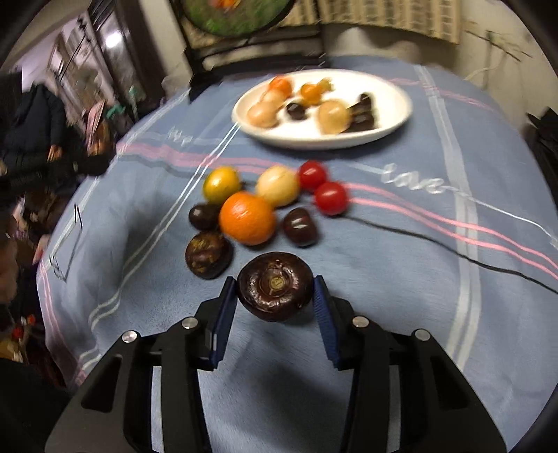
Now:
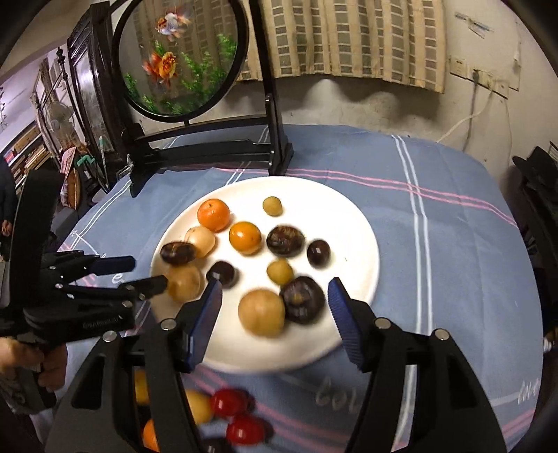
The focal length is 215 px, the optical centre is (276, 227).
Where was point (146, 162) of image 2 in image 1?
[203, 77]
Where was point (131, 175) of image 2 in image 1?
[190, 84]
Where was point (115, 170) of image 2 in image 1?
hidden
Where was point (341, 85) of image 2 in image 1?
[368, 33]
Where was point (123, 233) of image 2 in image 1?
[189, 118]
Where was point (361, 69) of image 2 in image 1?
[384, 19]
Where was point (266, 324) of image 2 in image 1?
[341, 115]
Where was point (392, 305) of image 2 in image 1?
[424, 132]
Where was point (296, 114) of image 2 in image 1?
hidden
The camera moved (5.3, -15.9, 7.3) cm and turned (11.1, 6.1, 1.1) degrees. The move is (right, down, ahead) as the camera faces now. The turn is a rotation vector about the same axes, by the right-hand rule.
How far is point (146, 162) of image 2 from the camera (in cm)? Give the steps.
Same point in image 1: (203, 77)
Lens distortion: too large to triangulate
Depth by eye ≈ 43.3 cm
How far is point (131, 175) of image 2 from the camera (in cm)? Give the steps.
Same point in image 1: (190, 84)
Lens distortion: too large to triangulate
Depth by eye ≈ 40.2 cm
